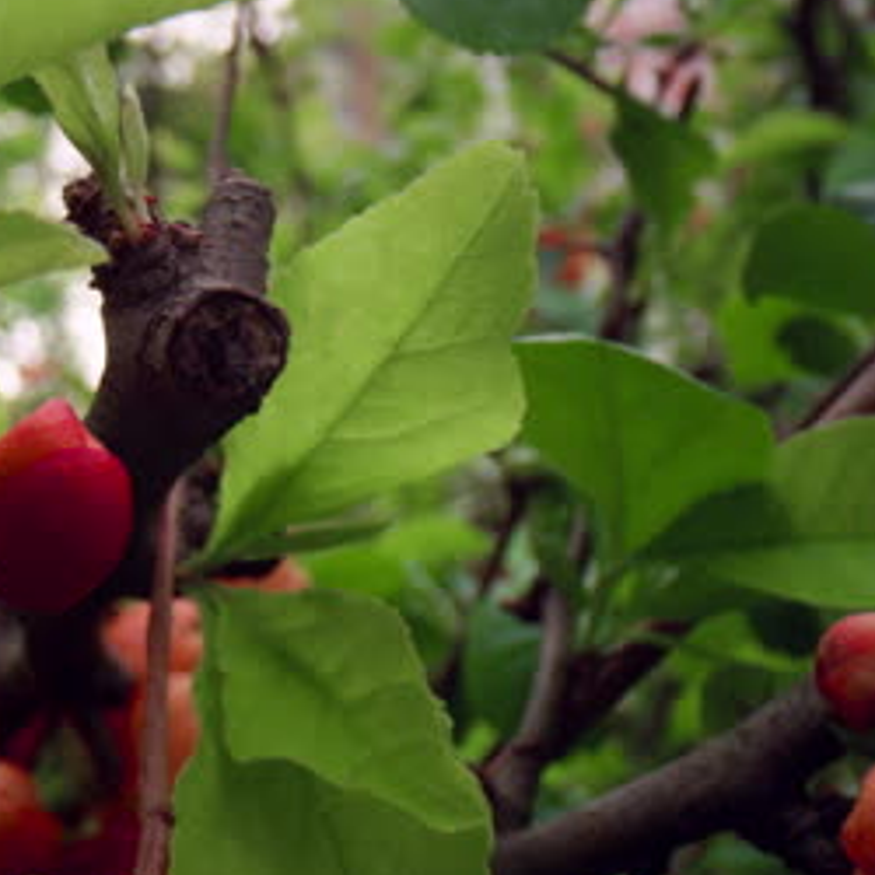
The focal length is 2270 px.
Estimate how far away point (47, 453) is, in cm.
15.2
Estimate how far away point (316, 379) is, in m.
0.17
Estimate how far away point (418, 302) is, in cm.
16.7
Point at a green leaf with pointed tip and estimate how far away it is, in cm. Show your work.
Location: (390, 351)
Endpoints: (222, 558), (523, 162)
Apparent size = sqrt((523 - 222)^2 + (558 - 162)^2) = 497 px
True size ≈ 3.7 cm
Depth = focal length * true size / apparent size = 2270 * 3.7 / 497 = 16.9 cm
